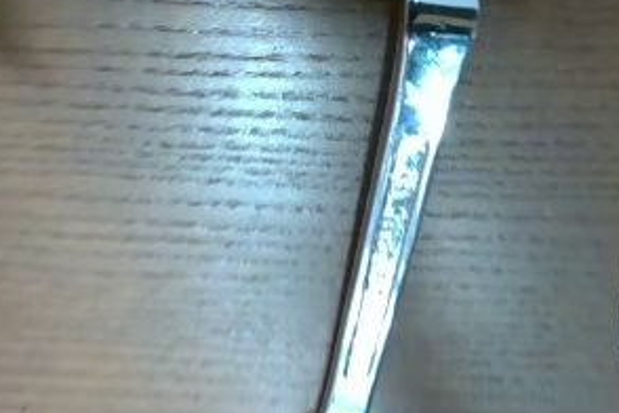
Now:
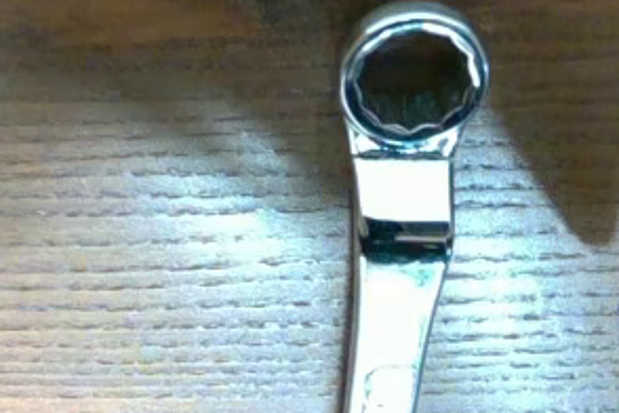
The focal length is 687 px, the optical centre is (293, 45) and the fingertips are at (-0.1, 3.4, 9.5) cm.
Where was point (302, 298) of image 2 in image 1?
[341, 94]
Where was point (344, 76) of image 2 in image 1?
out of view
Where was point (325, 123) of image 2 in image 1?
out of view
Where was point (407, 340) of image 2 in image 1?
[435, 113]
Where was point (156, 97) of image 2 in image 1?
out of view
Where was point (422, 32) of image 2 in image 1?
out of view
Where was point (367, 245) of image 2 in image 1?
[410, 26]
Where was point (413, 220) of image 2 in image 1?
[449, 5]
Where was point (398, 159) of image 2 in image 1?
out of view
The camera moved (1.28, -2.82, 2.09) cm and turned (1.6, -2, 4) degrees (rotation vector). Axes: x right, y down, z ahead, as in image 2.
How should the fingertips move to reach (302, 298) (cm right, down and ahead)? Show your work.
Same point in image 1: (341, 94)
Lens distortion: small
Without the rotation = (341, 94) rotated by (-1.6, 2, -4) degrees = (369, 109)
Shift in y = 109 − 298 = -189 px
Pixels from centre = 109 − 45 = 64 px
Depth = (focal length × move down − pixels from centre × move ahead) / shift = (687 × (-2.82) − 64 × 2.09) / (-189) = (-1937.34 − 133.76) / (-189) = -2071.1 / (-189) = 11.0 cm
Right of the camera = (x − centre x) × depth / focal length = (302 − 293) × 11.0 / 687 = 0.1 cm
Down from the camera = (y − centre y) × depth / focal length = (298 − 45) × 11.0 / 687 = 4.1 cm
From the fingertips = (right, down, depth) − fingertips = (0.1, 4.1, 11.0) − (-0.1, 3.4, 9.5) = (0.2, 0.7, 1.5) cm
Between the fingers? maybe
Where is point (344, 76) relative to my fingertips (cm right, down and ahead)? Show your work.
Same point in image 1: out of view, so can't triangulate
Estimated depth ≈ 8.5 cm
Right of the camera = (x − centre x) × depth / focal length = (344 − 293) × 8.5 / 687 = 0.6 cm
Down from the camera = (y − centre y) × depth / focal length = (76 − 45) × 8.5 / 687 = 0.4 cm
From the fingertips = (right, down, depth) − fingertips = (0.6, 0.4, 8.5) − (-0.1, 3.4, 9.5) = (0.7, -3.0, -1.0) cm
Between the fingers? no
